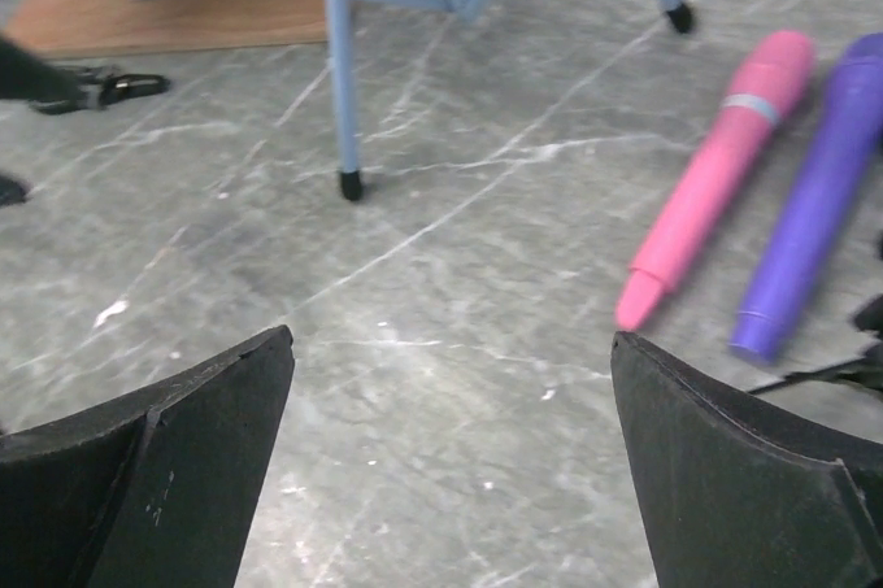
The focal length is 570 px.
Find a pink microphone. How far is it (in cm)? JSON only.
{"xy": [768, 85], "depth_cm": 37.0}
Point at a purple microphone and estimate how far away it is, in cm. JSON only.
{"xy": [870, 82], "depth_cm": 35.2}
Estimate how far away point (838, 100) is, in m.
0.36
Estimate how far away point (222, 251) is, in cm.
46.9
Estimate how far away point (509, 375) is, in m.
0.38
